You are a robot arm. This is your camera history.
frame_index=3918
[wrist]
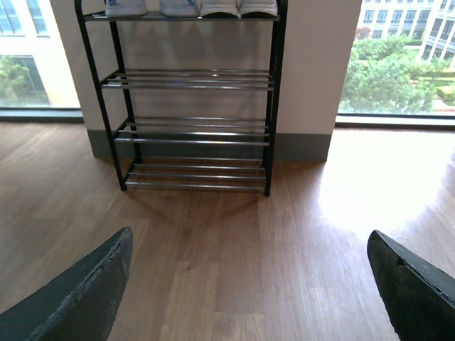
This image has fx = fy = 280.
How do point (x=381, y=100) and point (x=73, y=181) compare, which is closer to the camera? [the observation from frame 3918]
Point (x=73, y=181).

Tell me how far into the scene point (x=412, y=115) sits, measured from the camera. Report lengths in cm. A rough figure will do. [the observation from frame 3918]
Around 139 centimeters.

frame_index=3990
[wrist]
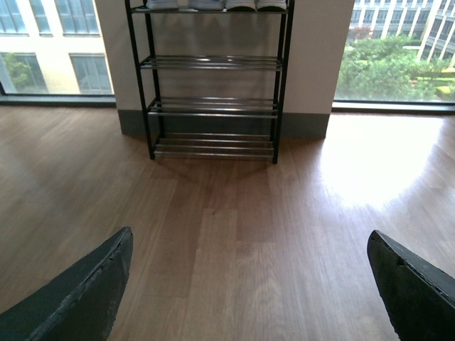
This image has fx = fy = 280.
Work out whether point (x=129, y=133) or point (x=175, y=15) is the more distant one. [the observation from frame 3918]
Point (x=129, y=133).

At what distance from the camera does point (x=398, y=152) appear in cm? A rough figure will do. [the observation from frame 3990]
Around 119 centimeters.

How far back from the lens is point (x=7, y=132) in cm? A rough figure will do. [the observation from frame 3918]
Around 132 centimeters.

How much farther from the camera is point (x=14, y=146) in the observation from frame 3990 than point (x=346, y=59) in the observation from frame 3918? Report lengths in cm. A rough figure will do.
27 centimeters.

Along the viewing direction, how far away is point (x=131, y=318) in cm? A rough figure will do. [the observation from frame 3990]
Around 59 centimeters.

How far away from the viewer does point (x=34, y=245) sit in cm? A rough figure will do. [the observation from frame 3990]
Around 75 centimeters.

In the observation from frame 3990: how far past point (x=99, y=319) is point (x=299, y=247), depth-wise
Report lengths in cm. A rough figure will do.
Around 68 centimeters.

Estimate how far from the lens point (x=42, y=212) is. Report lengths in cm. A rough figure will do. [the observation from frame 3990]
Around 86 centimeters.

